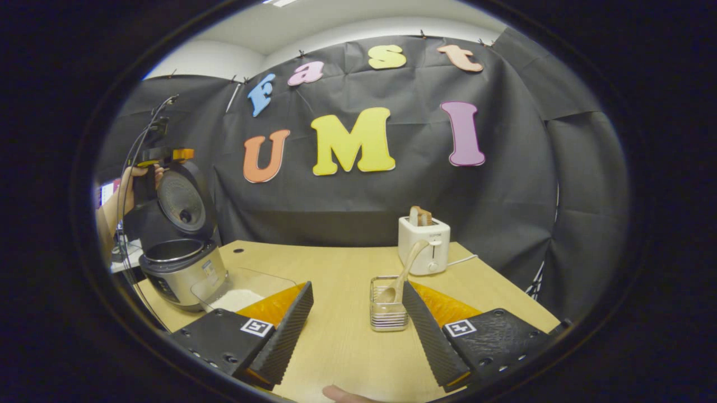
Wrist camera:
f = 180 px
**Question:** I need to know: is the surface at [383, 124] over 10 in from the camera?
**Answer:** yes

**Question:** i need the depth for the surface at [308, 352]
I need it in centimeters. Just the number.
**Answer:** 22.2

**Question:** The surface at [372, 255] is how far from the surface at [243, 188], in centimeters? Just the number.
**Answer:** 78.2

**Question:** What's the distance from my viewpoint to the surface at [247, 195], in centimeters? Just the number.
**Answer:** 86.6

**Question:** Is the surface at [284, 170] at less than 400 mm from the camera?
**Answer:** no

